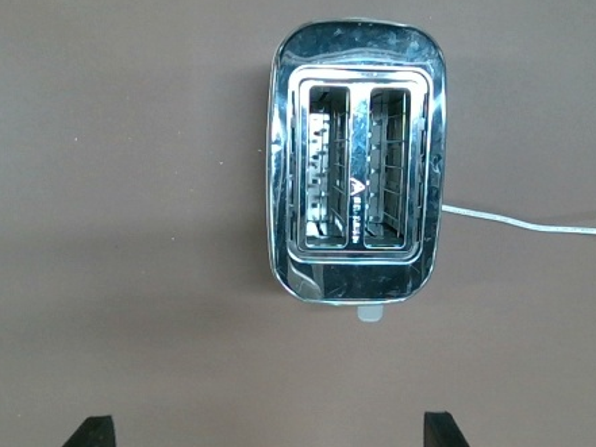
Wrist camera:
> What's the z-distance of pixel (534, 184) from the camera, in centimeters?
Approximately 64.0 centimeters.
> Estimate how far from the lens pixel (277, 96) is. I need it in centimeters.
The depth is 44.7 centimeters.
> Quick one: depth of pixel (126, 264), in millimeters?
It's 640 millimeters away.
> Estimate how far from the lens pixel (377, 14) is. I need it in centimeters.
I'd estimate 60.9 centimeters.
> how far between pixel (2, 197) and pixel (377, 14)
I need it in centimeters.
49.3 centimeters or so.
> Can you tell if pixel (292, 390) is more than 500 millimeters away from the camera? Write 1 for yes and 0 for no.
1
